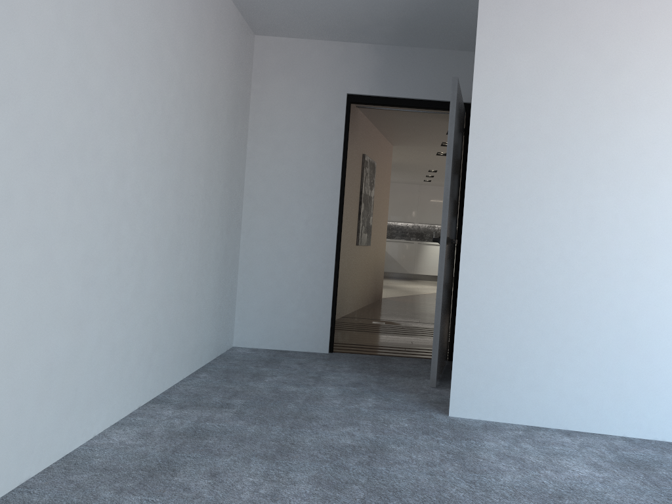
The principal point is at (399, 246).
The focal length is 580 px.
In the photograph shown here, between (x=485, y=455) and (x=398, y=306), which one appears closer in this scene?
(x=485, y=455)

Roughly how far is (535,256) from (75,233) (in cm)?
216

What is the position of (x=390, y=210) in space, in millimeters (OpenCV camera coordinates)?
(-247, -951, 15273)

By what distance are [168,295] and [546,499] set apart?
87.1 inches

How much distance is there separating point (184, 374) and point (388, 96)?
8.48 ft

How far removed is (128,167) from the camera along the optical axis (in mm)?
2618

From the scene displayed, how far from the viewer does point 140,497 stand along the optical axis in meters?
1.96

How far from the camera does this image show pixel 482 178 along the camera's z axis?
3139 millimetres

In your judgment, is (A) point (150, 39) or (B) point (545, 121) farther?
(B) point (545, 121)

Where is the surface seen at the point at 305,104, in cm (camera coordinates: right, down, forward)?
(-75, -113, 462)

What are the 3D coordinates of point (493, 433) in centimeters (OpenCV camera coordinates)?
(48, 95, 292)

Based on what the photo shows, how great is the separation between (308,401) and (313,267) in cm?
156

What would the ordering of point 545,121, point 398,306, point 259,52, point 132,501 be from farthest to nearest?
point 398,306 > point 259,52 > point 545,121 > point 132,501

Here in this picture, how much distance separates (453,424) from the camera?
9.88 feet

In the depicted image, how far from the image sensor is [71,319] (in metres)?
2.24

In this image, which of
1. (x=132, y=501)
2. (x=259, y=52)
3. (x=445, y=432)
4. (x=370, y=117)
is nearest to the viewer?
(x=132, y=501)

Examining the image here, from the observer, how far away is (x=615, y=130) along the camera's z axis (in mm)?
3040

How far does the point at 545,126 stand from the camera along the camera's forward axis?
3092 mm

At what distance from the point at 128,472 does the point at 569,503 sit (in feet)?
5.41

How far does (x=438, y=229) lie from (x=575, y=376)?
12604mm

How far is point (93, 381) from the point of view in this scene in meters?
2.44

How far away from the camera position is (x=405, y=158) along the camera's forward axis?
422 inches
